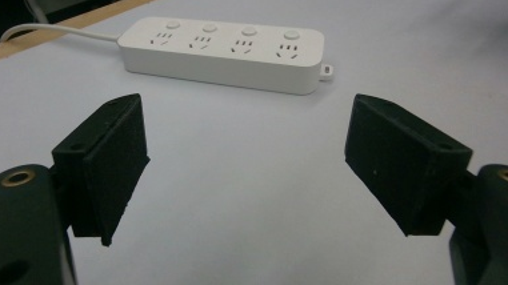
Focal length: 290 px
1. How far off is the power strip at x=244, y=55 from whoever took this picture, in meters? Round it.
It's roughly 0.26 m from the lens.
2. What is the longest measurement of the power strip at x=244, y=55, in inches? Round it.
I'd guess 8 in.
